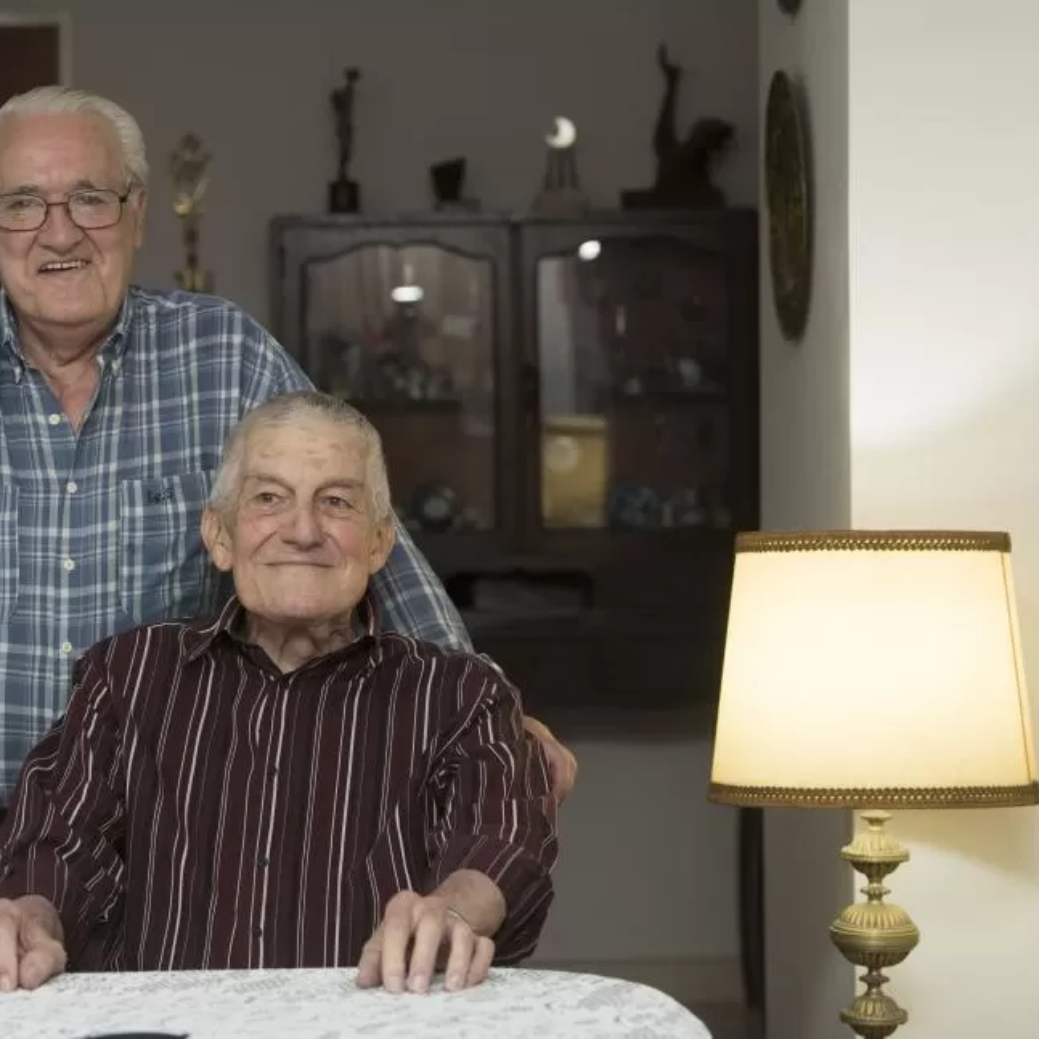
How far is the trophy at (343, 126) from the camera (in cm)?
514.8
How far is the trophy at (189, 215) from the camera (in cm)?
510.5
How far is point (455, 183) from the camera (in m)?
5.055
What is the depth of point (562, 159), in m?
5.117
